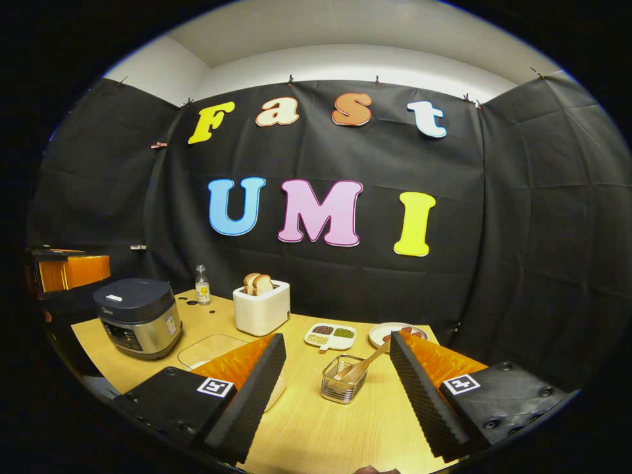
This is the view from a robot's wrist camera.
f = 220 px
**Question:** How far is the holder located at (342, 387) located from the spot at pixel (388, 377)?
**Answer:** about 166 mm

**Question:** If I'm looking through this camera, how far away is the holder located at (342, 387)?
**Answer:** about 311 mm

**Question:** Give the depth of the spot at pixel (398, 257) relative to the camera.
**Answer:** about 852 mm

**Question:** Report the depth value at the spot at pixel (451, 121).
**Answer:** about 823 mm

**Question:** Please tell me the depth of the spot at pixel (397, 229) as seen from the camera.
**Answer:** about 856 mm

